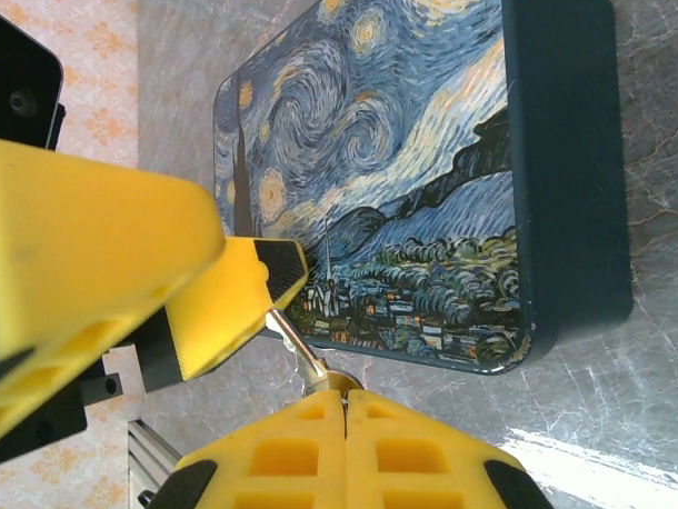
the point at (550, 328) or the point at (270, 246) nearer to camera
[A] the point at (550, 328)
[B] the point at (270, 246)
-> A
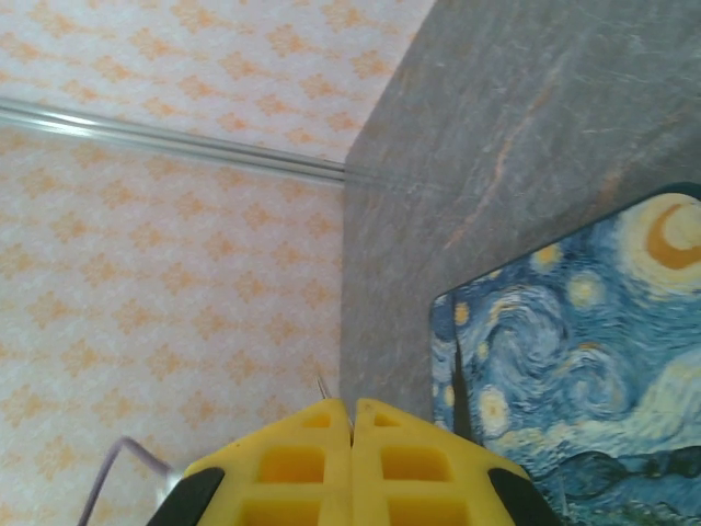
the point at (425, 64) or the point at (193, 458) nearer to camera
[A] the point at (425, 64)
[B] the point at (193, 458)
-> A
